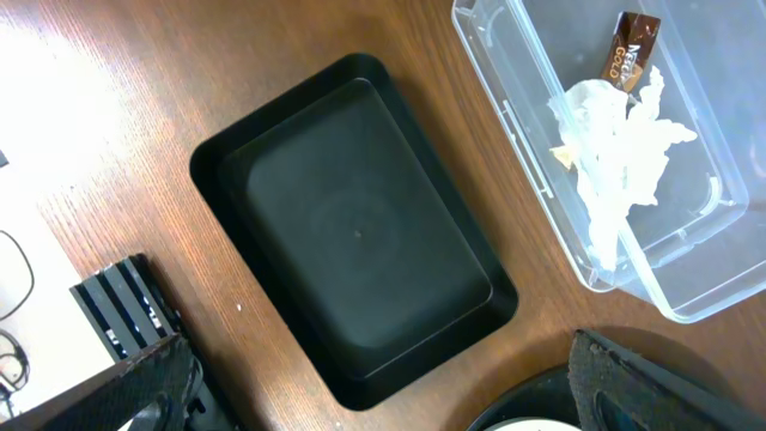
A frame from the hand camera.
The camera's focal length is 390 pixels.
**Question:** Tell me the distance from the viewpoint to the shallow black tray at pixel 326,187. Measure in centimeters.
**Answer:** ~36.3 cm

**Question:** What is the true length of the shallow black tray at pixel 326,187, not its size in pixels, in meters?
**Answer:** ~0.284 m

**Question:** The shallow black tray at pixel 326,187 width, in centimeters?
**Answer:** ~19.7 cm

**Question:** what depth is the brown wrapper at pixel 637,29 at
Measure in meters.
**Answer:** ~0.355 m

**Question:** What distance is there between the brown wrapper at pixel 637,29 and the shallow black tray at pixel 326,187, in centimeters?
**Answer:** ~32.2 cm

